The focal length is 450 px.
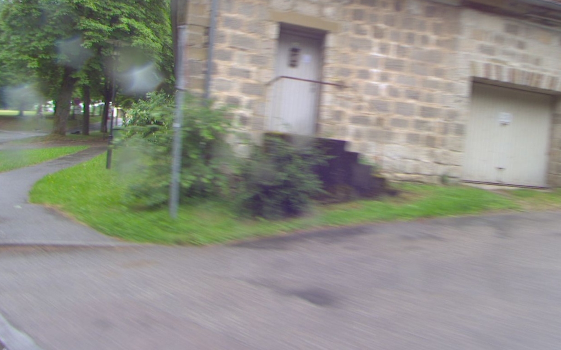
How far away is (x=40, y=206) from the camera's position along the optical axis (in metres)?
8.13

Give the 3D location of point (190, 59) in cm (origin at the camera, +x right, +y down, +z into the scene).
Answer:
(-156, -194, 810)

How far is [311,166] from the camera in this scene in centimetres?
740

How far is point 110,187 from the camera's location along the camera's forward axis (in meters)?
9.80

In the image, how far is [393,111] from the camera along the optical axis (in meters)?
9.02

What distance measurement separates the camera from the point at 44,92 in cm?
3038

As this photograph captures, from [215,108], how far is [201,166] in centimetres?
125

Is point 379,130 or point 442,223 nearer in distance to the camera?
point 442,223

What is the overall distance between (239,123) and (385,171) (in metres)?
3.08

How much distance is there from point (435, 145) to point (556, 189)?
336cm

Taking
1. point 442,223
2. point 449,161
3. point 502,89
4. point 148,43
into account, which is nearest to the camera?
point 442,223

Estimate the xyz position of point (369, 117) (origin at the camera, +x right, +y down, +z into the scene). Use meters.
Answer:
(1.79, -1.11, 8.94)

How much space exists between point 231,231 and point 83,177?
19.6ft

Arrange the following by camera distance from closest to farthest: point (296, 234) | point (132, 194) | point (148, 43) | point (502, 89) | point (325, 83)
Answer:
point (296, 234), point (325, 83), point (132, 194), point (502, 89), point (148, 43)

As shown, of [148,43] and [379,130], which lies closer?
[379,130]

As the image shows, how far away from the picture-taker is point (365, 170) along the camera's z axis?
7.66 meters

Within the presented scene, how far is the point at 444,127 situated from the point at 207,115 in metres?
5.00

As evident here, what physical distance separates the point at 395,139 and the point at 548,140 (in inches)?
173

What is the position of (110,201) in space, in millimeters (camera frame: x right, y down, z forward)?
(-2963, 445, 8353)

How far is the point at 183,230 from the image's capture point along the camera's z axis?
21.3 ft

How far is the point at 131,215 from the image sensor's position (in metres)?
7.27

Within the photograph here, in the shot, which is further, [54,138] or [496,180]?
[54,138]

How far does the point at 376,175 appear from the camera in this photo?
8851mm
